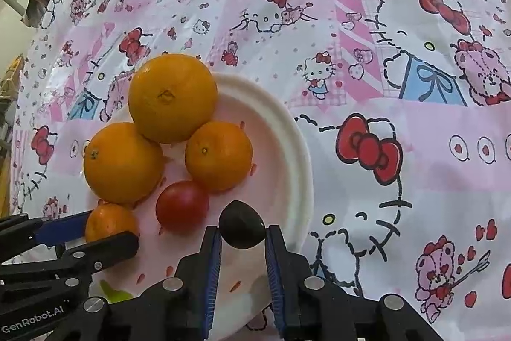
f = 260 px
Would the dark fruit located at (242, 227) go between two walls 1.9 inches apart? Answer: yes
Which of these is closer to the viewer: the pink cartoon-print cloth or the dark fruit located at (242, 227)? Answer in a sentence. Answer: Of the pink cartoon-print cloth and the dark fruit located at (242, 227), the one in front from the camera's view is the dark fruit.
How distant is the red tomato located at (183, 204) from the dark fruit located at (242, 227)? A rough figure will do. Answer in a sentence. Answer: The real-world distance between the dark fruit located at (242, 227) and the red tomato located at (183, 204) is approximately 2 inches.
